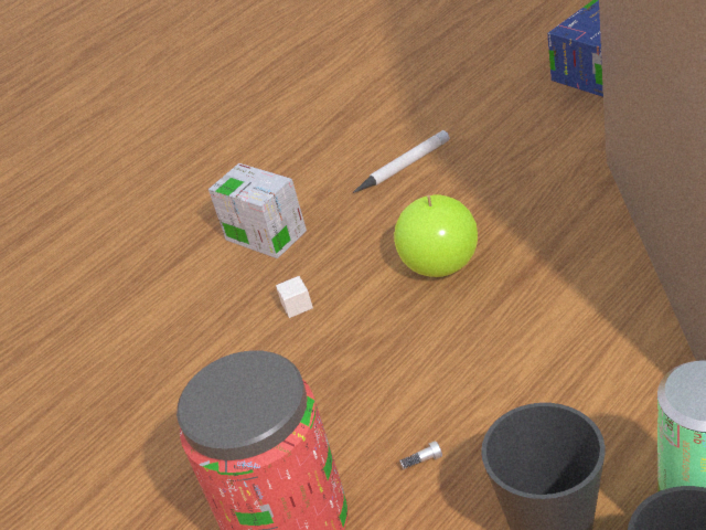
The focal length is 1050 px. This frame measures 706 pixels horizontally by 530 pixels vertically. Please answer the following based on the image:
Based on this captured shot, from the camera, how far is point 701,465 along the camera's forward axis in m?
0.582

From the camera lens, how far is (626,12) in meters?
0.783

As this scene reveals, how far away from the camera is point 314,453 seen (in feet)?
2.145

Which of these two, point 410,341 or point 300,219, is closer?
point 410,341

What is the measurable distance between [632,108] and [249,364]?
37.5 centimetres

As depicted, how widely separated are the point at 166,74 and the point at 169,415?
0.570m

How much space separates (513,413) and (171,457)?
0.923ft

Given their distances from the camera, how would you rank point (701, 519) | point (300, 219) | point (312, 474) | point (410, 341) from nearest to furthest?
point (701, 519)
point (312, 474)
point (410, 341)
point (300, 219)

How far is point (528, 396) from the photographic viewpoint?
77.7cm

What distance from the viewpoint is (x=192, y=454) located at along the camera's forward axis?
641 mm

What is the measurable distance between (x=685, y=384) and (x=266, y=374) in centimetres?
25.0

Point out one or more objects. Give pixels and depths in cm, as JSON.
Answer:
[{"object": "jar", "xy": [260, 446], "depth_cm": 62.1}, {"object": "block", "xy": [293, 296], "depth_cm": 88.2}, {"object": "marker", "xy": [404, 160], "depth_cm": 102.1}, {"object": "cup", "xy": [545, 466], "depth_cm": 68.9}]

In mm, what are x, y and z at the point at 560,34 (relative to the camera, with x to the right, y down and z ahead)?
(209, -231, 1053)

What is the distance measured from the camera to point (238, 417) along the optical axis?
632 millimetres

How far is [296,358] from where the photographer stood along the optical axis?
2.806 feet

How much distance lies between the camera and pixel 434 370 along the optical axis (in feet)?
2.675

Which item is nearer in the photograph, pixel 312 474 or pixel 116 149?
pixel 312 474

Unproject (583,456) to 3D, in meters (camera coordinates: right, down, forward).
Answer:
(0.146, 0.122, 0.665)
